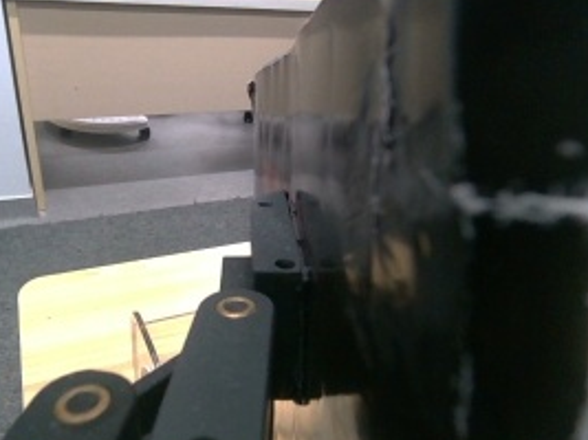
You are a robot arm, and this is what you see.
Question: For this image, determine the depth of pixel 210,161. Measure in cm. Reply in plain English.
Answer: From the viewpoint of this photo, pixel 210,161 is 194.3 centimeters away.

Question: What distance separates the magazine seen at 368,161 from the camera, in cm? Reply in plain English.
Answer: The estimated depth of the magazine seen at 368,161 from the camera is 6.4 centimeters.

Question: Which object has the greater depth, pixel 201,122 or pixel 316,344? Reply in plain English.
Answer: Between pixel 316,344 and pixel 201,122, the one that lies farther from the camera is pixel 201,122.

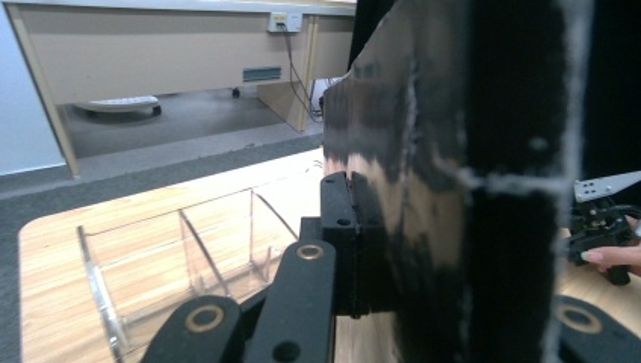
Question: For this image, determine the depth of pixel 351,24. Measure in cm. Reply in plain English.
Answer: From the viewpoint of this photo, pixel 351,24 is 182.3 centimeters away.

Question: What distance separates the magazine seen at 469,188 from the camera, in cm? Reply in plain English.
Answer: The estimated depth of the magazine seen at 469,188 from the camera is 4.1 centimeters.

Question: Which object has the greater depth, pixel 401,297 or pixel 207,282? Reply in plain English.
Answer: Between pixel 207,282 and pixel 401,297, the one that lies farther from the camera is pixel 207,282.

